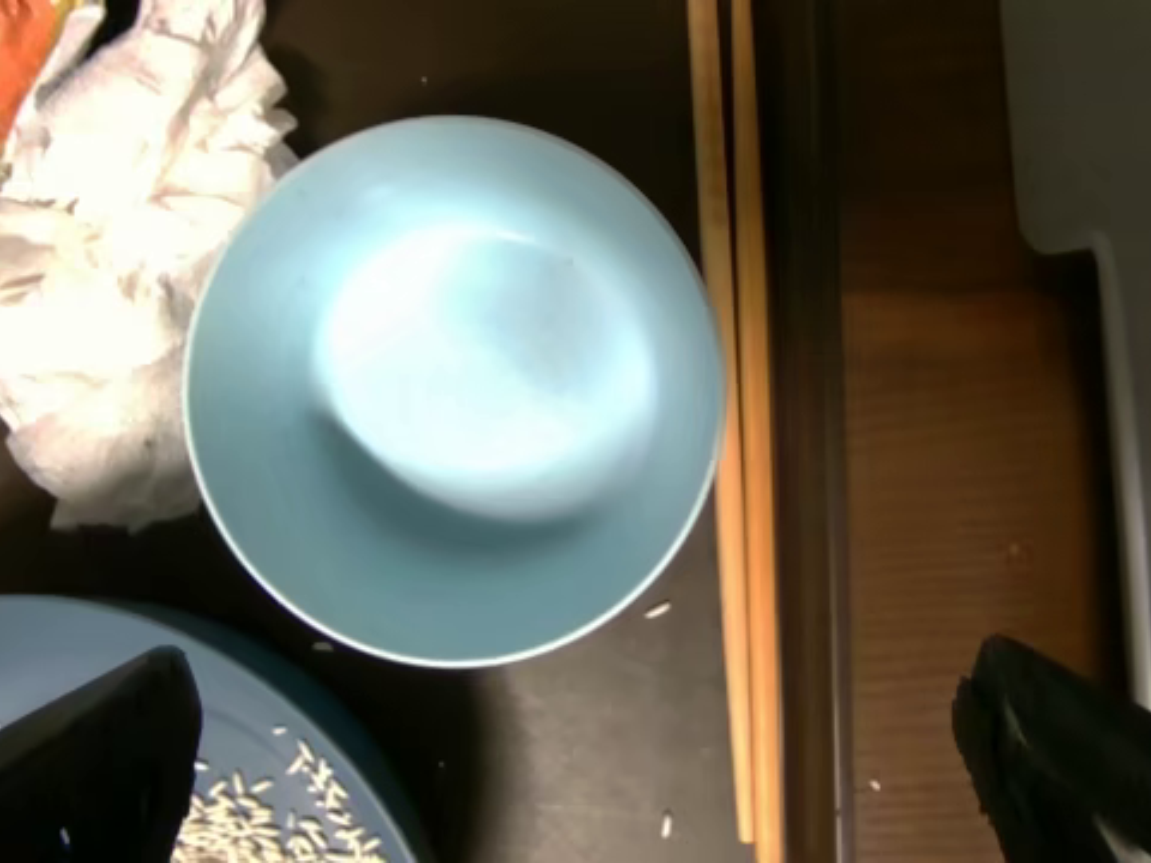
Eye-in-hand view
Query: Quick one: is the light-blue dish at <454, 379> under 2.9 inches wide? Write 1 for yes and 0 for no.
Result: 0
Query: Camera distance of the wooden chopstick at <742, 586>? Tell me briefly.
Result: The wooden chopstick at <742, 586> sits about 8.4 inches away.
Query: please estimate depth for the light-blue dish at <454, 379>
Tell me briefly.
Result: Approximately 8.5 inches.
